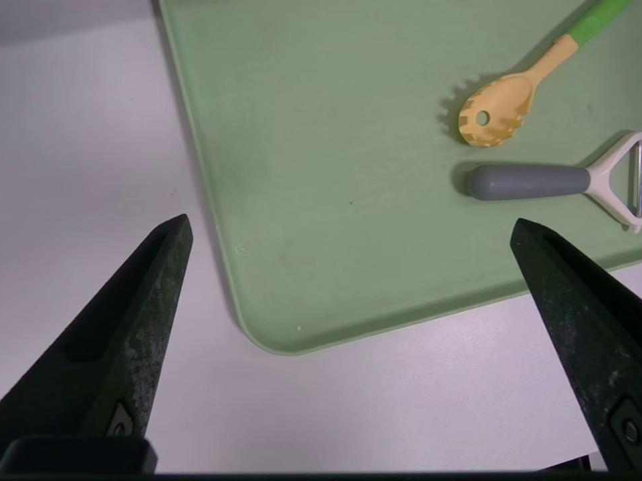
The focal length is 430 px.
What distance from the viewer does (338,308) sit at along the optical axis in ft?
0.96

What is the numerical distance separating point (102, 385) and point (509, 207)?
0.29m

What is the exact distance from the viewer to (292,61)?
0.28 metres

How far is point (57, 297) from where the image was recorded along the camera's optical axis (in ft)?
0.87

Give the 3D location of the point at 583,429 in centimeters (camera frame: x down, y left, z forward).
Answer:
(14.4, -19.9, 32.5)

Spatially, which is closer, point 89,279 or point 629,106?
point 89,279

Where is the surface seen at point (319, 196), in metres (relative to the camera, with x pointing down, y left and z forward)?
(-0.029, 0.001, 0.284)

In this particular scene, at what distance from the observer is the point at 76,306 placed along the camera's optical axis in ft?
0.88

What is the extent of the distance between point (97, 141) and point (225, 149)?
0.254ft

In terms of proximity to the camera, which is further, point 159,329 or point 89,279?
point 89,279

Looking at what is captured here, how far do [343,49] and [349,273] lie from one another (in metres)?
0.15

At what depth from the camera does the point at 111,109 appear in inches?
10.35

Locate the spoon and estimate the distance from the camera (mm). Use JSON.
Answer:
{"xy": [511, 107], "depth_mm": 288}

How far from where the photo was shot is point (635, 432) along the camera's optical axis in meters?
0.07

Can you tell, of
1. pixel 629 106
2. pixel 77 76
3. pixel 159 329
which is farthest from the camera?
pixel 629 106

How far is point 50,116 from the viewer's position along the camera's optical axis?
258mm

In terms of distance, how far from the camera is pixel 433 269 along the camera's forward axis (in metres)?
0.30

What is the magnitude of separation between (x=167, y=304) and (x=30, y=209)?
0.21 meters
